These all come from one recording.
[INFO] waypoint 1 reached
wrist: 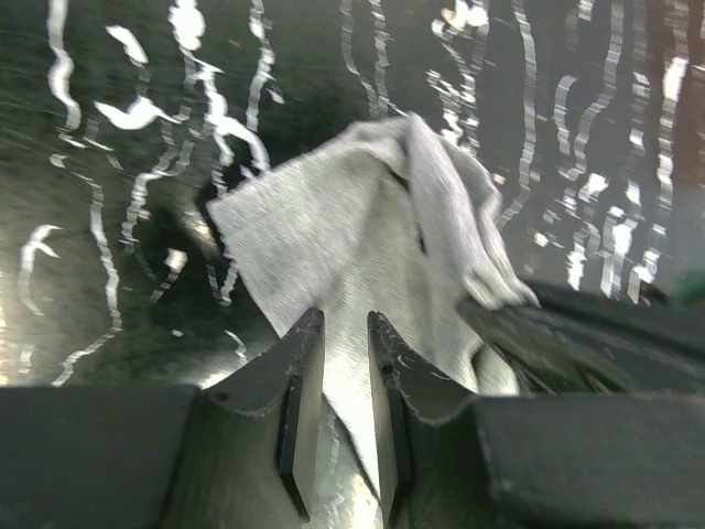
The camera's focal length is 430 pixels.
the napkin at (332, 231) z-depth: 0.169 m
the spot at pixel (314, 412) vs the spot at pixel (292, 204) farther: The spot at pixel (292, 204)
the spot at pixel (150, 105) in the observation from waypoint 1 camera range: 0.135 m
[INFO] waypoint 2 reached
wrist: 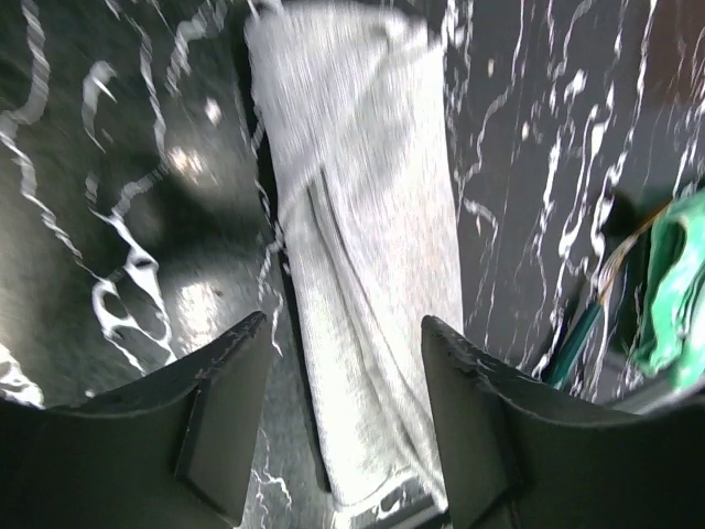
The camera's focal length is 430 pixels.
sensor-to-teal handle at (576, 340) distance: 0.348 m
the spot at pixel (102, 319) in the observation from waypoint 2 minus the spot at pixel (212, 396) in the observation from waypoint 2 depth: 0.083 m
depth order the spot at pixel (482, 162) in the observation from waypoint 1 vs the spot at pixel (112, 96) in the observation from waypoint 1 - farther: The spot at pixel (482, 162) in the observation from waypoint 1
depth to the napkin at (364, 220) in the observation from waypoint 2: 0.187 m
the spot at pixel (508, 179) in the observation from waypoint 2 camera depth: 0.267 m
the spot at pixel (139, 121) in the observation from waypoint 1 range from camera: 0.135 m
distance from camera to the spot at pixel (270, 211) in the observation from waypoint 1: 0.156 m
